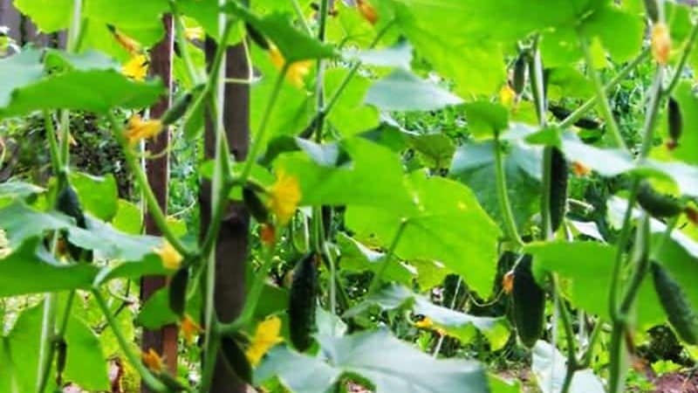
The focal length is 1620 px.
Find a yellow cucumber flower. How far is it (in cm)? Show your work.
Position in the image: (283, 196)
Edge pixels: (282, 224), (285, 173)
Apparent size = √((285 - 282)² + (224 - 173)²) = 51 px
Actual size ≈ 5.1 cm
Depth = focal length × actual size / apparent size = 1620 × 5.1 / 51 = 162.0 cm
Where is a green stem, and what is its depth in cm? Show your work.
Position in the image: (619, 251)
Edge pixels: (612, 390), (659, 65)
Apparent size = √((659 - 612)² + (390 - 65)²) = 328 px
Actual size ≈ 32.2 cm
Depth = focal length × actual size / apparent size = 1620 × 32.2 / 328 = 159.0 cm
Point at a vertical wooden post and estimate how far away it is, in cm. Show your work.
Position in the image: (159, 187)
Edge pixels: (146, 391), (164, 17)
Apparent size = √((164 - 146)² + (391 - 17)²) = 374 px
Actual size ≈ 54.7 cm
Depth = focal length × actual size / apparent size = 1620 × 54.7 / 374 = 236.9 cm
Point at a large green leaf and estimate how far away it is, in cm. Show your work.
Position in the image: (436, 314)
Edge pixels: (366, 299), (508, 335)
Apparent size = √((508 - 366)² + (335 - 299)²) = 146 px
Actual size ≈ 17.7 cm
Depth = focal length × actual size / apparent size = 1620 × 17.7 / 146 = 196.4 cm
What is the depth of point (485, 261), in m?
1.99
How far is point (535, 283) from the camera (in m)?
1.80
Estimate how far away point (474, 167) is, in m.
1.87
